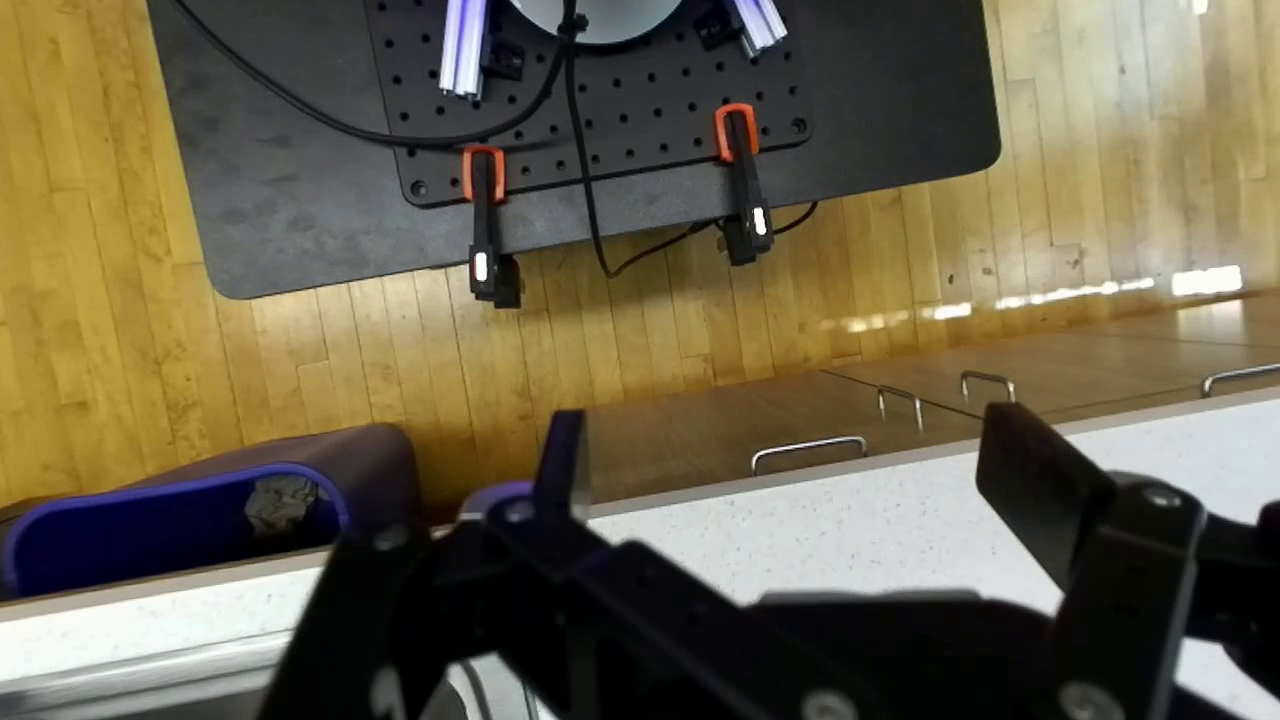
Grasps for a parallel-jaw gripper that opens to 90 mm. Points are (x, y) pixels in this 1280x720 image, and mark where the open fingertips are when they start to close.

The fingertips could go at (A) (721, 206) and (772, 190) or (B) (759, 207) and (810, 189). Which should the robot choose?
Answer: A

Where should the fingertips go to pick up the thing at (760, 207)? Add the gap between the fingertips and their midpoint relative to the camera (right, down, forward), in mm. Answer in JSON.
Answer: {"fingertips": [[720, 183], [766, 177]], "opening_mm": 36, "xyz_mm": [74, -137, 550]}

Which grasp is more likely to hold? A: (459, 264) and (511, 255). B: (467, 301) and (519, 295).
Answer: A

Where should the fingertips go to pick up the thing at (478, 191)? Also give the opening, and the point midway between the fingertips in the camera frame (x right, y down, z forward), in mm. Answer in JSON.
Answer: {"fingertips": [[461, 222], [514, 223]], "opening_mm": 38, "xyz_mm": [-114, -102, 536]}

